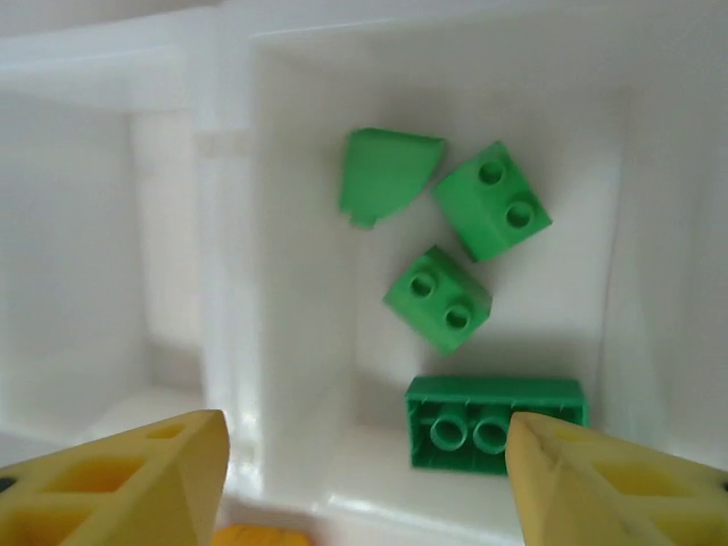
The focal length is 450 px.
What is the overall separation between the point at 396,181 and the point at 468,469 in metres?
0.110

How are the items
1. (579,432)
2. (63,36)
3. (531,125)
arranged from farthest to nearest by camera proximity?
(531,125) > (63,36) > (579,432)

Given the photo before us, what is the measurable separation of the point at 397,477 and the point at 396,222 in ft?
0.327

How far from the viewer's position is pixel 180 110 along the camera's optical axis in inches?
8.17

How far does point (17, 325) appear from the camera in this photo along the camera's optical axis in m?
0.177

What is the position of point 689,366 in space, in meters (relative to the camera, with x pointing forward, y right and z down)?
(0.104, 0.077, 0.022)

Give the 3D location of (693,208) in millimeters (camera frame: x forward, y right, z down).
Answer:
(104, 78, -15)

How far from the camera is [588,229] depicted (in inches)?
6.34

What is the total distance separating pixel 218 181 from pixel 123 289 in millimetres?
135

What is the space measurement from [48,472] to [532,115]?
0.166m

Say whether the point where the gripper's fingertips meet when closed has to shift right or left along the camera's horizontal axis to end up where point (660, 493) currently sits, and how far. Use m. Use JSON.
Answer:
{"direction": "right", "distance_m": 0.045}

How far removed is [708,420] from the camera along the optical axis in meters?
0.095

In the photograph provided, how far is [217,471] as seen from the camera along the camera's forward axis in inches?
3.53

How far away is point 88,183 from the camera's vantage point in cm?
20.1

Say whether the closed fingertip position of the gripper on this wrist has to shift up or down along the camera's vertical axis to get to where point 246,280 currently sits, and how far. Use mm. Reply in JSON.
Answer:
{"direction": "up", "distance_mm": 32}

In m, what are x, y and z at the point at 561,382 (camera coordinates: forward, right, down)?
(0.166, 0.074, 0.041)

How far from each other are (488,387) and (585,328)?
0.139 feet

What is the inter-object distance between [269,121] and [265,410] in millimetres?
82

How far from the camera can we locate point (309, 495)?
0.161 metres

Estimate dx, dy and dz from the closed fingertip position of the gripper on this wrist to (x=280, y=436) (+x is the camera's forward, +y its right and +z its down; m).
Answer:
(0.045, -0.027, 0.017)

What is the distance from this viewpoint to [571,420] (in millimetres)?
154

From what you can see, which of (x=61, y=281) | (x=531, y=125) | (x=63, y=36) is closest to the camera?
(x=63, y=36)

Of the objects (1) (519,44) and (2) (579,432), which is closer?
(2) (579,432)

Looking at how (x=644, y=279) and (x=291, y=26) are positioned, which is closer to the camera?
(x=291, y=26)

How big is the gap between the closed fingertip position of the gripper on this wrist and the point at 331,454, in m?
0.093

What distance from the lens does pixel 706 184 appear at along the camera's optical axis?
0.316ft

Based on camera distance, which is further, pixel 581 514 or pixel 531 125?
pixel 531 125
